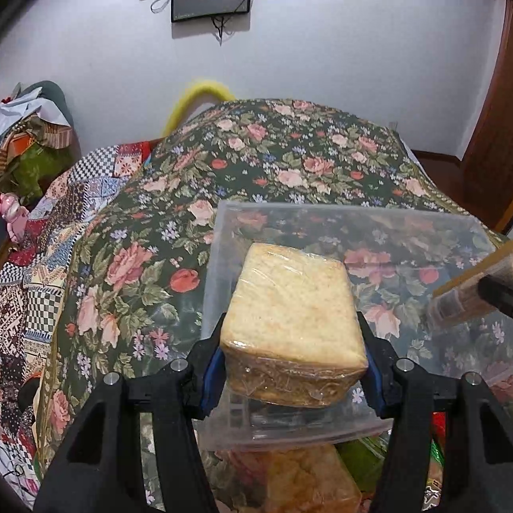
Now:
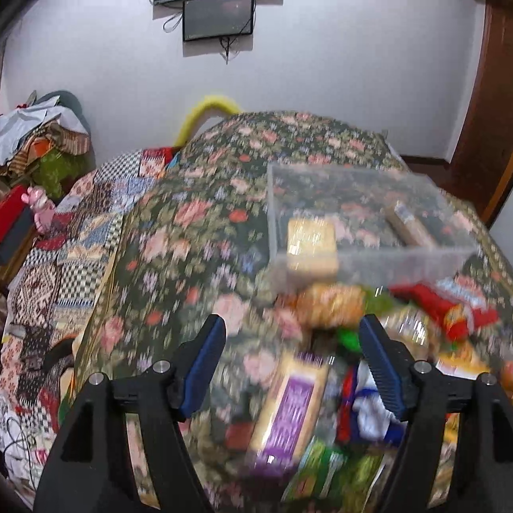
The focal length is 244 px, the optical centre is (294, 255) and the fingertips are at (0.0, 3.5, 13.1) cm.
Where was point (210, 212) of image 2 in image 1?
[147, 269]
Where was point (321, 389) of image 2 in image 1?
out of view
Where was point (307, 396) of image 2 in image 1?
out of view
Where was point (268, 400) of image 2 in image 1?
out of view
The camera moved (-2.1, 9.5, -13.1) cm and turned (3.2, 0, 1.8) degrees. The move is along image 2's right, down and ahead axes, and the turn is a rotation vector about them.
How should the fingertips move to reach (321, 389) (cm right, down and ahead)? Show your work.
Match in image 1: out of view, so can't triangulate
Depth ≈ 18.3 cm
Right of the camera ≈ 2.3 cm
Down from the camera ≈ 11.3 cm
Offset = (right, down, depth) - fingertips = (2.3, 11.3, 18.3) - (0.0, 3.5, 13.1) = (2.3, 7.8, 5.2) cm
Is that point where the fingertips would close? no
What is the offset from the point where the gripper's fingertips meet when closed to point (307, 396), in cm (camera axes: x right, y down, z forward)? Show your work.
Match in image 1: out of view, so can't triangulate
Depth ≈ 17.6 cm
Right of the camera ≈ 1.1 cm
Down from the camera ≈ 11.6 cm
Offset = (right, down, depth) - fingertips = (1.1, 11.6, 17.6) - (0.0, 3.5, 13.1) = (1.1, 8.1, 4.5) cm
Is that point where the fingertips would close? no
